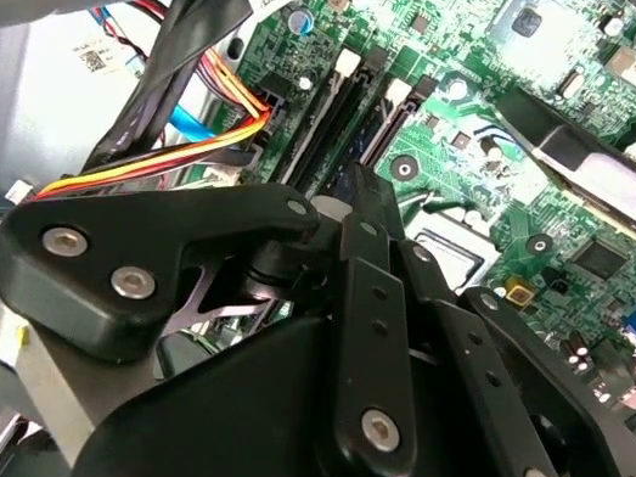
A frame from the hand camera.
The actual distance between the point at (156, 37) and the point at (382, 298) is close to 9.6 centimetres.
Between the point at (398, 313) and the point at (634, 16), the one closer to the camera is the point at (398, 313).
Of the point at (539, 155) and the point at (313, 442), the one sitting further away is the point at (539, 155).
Measured from the camera, the point at (236, 405) is 6.6 centimetres away.
Checking the point at (156, 37) against the point at (382, 298), the one with less depth is the point at (382, 298).
The Euclidean distance from the point at (313, 442) to the point at (398, 313) measures 3.2 centimetres.
